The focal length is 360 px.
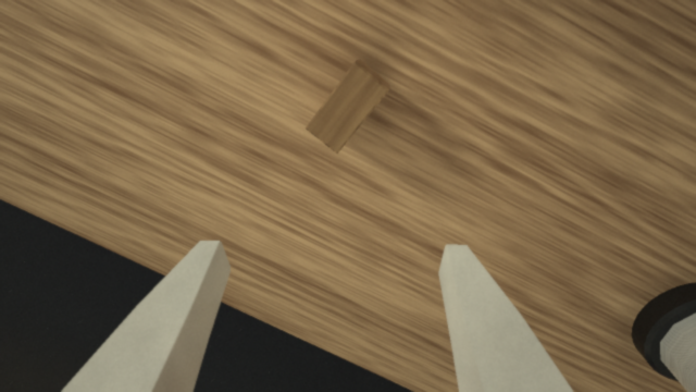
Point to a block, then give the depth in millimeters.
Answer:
(348,106), 223 millimeters

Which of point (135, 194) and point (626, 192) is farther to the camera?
point (135, 194)

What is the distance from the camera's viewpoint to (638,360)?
1.043 ft

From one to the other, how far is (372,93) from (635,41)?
0.171 m

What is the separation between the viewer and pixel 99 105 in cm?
28.4

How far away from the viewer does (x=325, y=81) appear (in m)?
0.257

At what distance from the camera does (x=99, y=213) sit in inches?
12.76

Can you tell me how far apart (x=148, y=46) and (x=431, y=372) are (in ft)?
1.228

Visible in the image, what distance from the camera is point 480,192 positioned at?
0.903 feet

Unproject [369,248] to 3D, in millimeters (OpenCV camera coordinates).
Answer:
(18, 45, 306)

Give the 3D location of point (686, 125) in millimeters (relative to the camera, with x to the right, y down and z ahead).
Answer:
(229, -47, 241)

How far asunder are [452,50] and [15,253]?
0.561 meters

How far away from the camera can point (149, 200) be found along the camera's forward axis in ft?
1.026

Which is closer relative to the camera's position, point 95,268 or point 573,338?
point 573,338

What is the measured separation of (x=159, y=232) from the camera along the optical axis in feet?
1.064

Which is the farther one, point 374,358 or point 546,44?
point 374,358

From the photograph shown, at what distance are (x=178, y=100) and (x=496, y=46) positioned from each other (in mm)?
233

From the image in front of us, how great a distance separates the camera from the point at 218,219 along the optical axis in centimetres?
31.2
